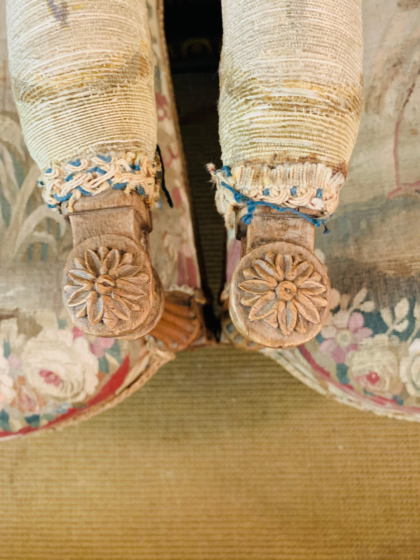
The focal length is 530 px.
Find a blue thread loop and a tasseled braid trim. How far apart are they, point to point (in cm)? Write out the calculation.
Blue thread loop: at (269, 204), depth ≈ 26.3 cm
Tasseled braid trim: at (277, 188), depth ≈ 25.9 cm
Offset in the image plane ≈ 0.8 cm
Depth offset = 26.3 - 25.9 = 0.4 cm
Straight-line distance = √(offset in the image plane² + depth offset²) = √(0.8² + 0.4²) = 0.9 cm
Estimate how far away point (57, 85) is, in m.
0.263
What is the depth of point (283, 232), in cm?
26.6
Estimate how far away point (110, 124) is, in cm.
27.0
